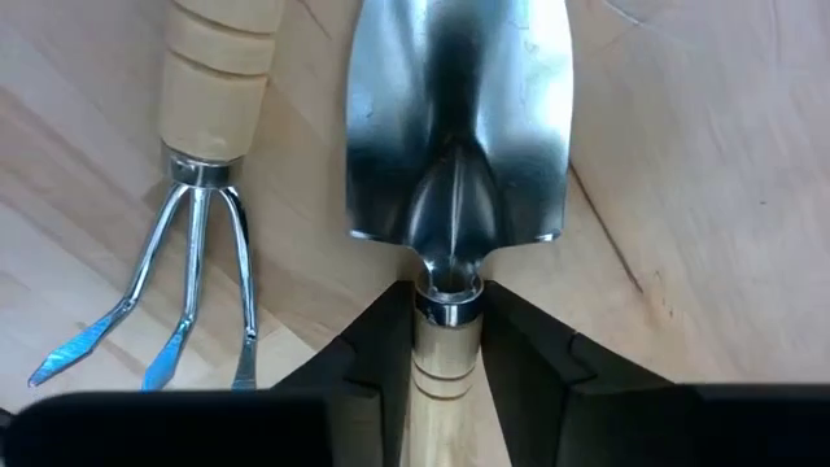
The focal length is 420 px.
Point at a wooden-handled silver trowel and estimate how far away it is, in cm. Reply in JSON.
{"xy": [453, 143], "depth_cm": 7.6}
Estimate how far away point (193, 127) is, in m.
0.075
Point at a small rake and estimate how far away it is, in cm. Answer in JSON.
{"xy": [195, 155], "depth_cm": 7.7}
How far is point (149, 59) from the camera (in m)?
0.076
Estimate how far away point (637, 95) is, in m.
0.080
